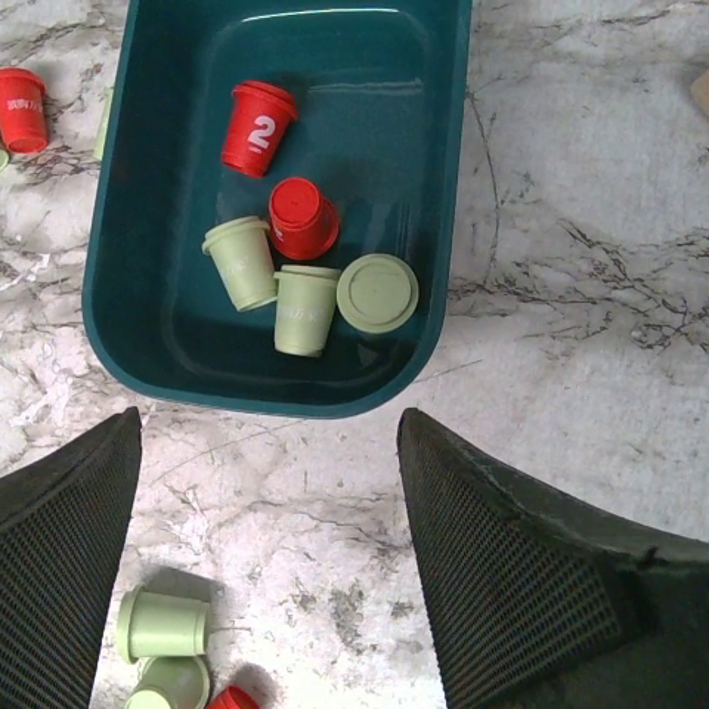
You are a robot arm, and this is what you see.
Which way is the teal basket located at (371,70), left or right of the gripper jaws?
right
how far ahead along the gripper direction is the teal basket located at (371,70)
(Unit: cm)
24.3 centimeters
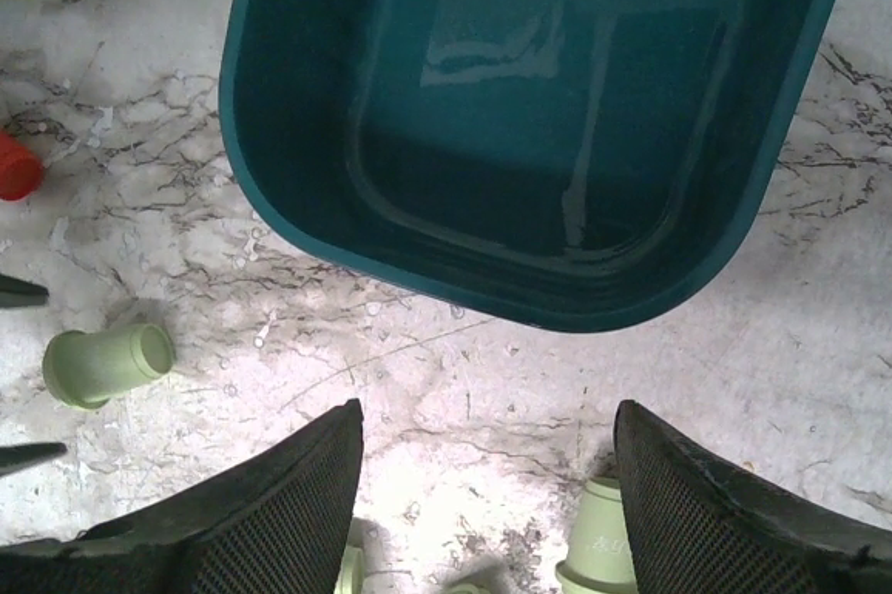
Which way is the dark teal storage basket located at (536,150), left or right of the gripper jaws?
right
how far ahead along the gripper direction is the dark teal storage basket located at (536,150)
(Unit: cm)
12.3 centimeters
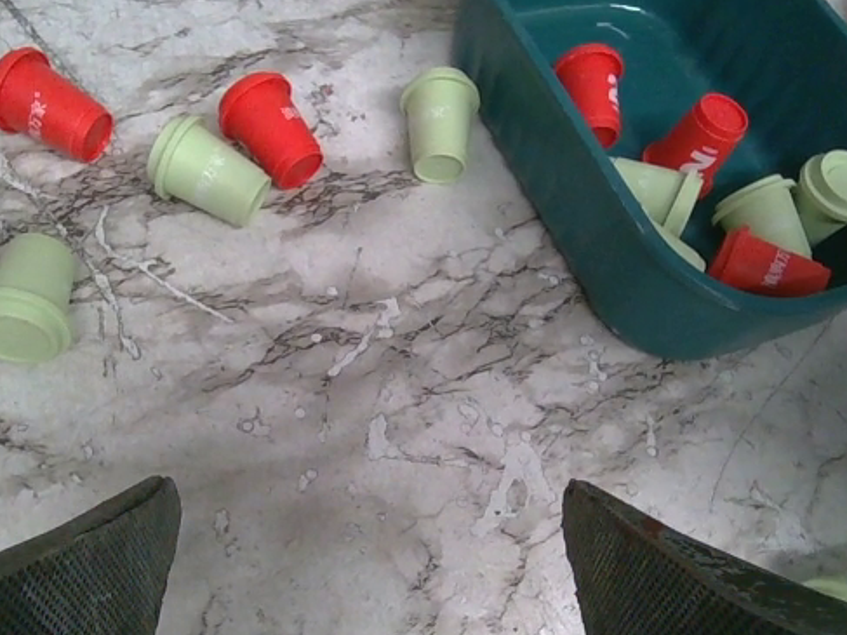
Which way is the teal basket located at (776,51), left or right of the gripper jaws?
right
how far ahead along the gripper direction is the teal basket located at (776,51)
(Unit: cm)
27.2 centimeters
